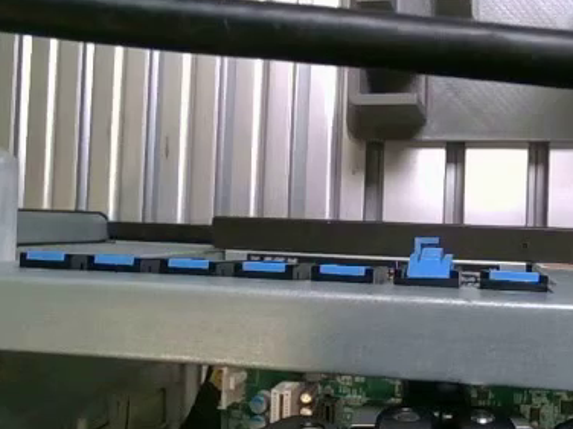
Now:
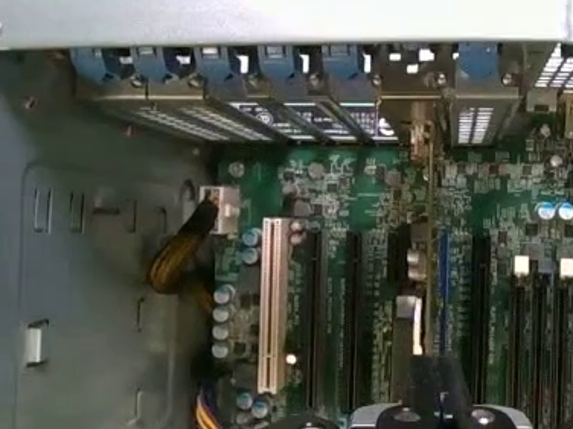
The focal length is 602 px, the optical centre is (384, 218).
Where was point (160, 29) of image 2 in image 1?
[129, 333]
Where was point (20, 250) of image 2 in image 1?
out of view
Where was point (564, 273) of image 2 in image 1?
out of view
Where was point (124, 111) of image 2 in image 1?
hidden
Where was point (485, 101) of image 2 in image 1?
hidden
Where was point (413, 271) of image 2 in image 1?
out of view
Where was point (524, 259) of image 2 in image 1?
out of view
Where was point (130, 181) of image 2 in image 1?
[121, 382]
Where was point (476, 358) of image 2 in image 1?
out of view
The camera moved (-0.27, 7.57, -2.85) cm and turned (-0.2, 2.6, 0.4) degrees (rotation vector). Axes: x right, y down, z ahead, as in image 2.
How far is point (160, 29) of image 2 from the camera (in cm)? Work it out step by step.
In image 1: (129, 333)
Lens distortion: small
Without the rotation = (129, 333) rotated by (0.2, -2.6, -0.4) degrees = (97, 335)
Disparity in y = 335 − 29 = 306 px
Pixels from centre = 335 − 218 = 117 px
Depth = (focal length × move down − pixels from centre × move ahead) / disparity = (602 × 7.57 − 117 × (-2.85)) / 306 = (4557.14 − (-333.45)) / 306 = 4890.59 / 306 = 16.0 cm
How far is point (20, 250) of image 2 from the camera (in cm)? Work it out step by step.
In image 1: out of view, so can't triangulate
Depth by eye ≈ 18.3 cm
